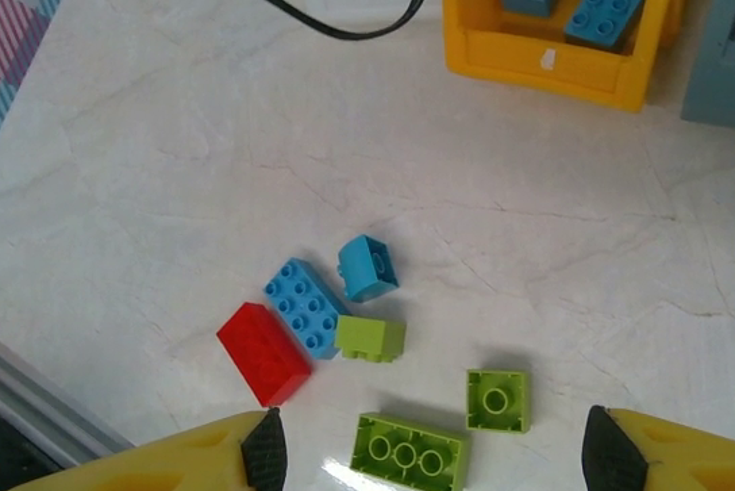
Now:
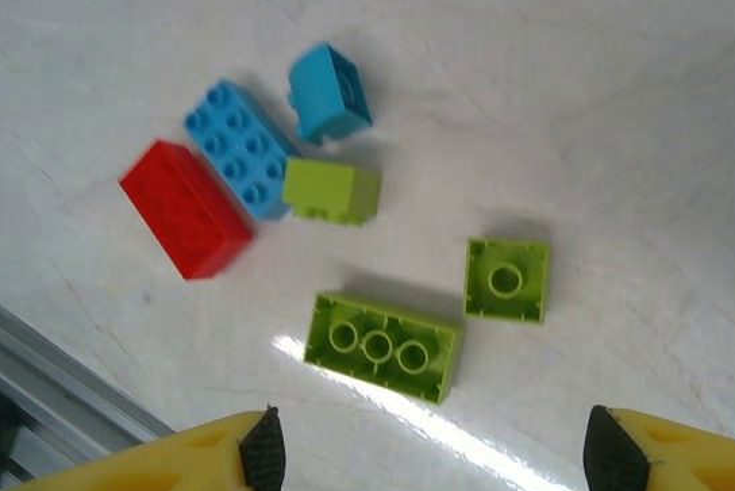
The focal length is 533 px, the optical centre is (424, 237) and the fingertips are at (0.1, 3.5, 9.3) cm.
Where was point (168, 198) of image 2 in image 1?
[251, 344]
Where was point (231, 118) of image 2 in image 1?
[298, 286]
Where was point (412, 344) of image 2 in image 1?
[431, 452]
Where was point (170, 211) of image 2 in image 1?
[253, 354]
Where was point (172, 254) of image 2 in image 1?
[253, 387]
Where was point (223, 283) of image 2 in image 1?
[290, 408]
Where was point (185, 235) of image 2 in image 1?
[263, 372]
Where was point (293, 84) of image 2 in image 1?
[341, 260]
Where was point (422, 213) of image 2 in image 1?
[436, 351]
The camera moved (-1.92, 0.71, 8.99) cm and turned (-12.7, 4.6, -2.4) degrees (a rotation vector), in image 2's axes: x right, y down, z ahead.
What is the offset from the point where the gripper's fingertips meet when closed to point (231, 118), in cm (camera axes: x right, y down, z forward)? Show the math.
In image 1: (298, 286)
Lens distortion: small
Without the rotation = (298, 286) rotated by (12.7, -4.6, 2.4) degrees = (251, 161)
Disparity in y = 161 - 118 = 43 px
Pixels from centre = 161 - 237 = -76 px
Depth = (focal length · move down - pixels from centre · move ahead) / disparity = (533 · 0.71 - (-76) · 8.99) / 43 = (378.43 - (-683.24)) / 43 = 1061.67 / 43 = 24.7 cm
Right of the camera = (x - centre x) · depth / focal length = (231 - 424) · 24.7 / 533 = -8.9 cm
Down from the camera = (y - centre y) · depth / focal length = (118 - 237) · 24.7 / 533 = -5.5 cm
Offset = (right, down, depth) - fingertips = (-8.9, -5.5, 24.7) - (0.1, 3.5, 9.3) = (-9.0, -9.0, 15.4) cm
Would the fingertips close on that exact spot? no
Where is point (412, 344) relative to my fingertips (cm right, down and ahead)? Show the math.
In image 1: (431, 452)
Lens distortion: small
Without the rotation = (431, 452) rotated by (12.7, -4.6, 2.4) degrees = (383, 324)
Disparity in x = 383 - 412 = -29 px
Pixels from centre = 383 - 424 = -41 px
Depth = (focal length · move right - pixels from centre · move ahead) / disparity = (533 · (-1.92) - (-41) · 8.99) / (-29) = (-1023.36 - (-368.59)) / (-29) = -654.77 / (-29) = 22.6 cm
Right of the camera = (x - centre x) · depth / focal length = (412 - 424) · 22.6 / 533 = -0.5 cm
Down from the camera = (y - centre y) · depth / focal length = (344 - 237) · 22.6 / 533 = 4.5 cm
Offset = (right, down, depth) - fingertips = (-0.5, 4.5, 22.6) - (0.1, 3.5, 9.3) = (-0.6, 1.0, 13.3) cm
Would the fingertips close on that exact spot? no
